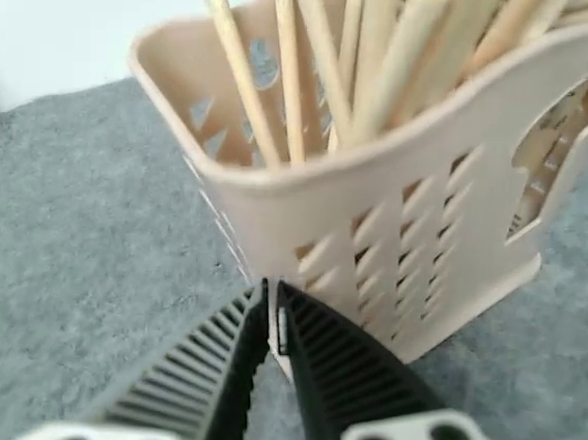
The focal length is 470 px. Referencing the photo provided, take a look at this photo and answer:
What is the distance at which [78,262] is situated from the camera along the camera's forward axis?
0.254m

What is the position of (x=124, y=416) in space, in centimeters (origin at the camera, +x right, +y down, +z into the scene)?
(-2.9, 3.4, 8.2)

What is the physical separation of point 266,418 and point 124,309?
0.090 meters

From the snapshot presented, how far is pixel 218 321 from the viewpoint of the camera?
0.111m

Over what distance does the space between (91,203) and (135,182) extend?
27 mm

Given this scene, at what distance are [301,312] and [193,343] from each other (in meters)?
0.026

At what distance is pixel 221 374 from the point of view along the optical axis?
9.3 cm

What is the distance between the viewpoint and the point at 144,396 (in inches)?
3.45

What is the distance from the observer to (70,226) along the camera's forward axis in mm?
267

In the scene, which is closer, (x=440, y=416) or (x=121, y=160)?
(x=440, y=416)

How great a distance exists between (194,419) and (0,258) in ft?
0.753

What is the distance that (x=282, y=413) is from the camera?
20.0cm

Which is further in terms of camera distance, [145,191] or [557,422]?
[145,191]

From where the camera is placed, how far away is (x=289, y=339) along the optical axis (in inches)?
4.29

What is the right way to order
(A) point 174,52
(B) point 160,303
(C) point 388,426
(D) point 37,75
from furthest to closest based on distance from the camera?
(D) point 37,75, (B) point 160,303, (A) point 174,52, (C) point 388,426

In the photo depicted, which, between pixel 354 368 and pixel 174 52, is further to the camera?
pixel 174 52

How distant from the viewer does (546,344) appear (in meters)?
0.196

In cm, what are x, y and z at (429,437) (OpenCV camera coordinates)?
(2.1, 3.3, 7.4)

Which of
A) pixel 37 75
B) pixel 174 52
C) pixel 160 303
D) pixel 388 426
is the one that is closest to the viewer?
pixel 388 426

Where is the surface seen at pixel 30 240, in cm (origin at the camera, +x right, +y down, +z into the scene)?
(-14.6, 1.1, 26.4)

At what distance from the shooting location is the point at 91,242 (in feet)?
0.851

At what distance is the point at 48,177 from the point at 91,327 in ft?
0.354

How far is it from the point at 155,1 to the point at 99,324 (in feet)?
0.850
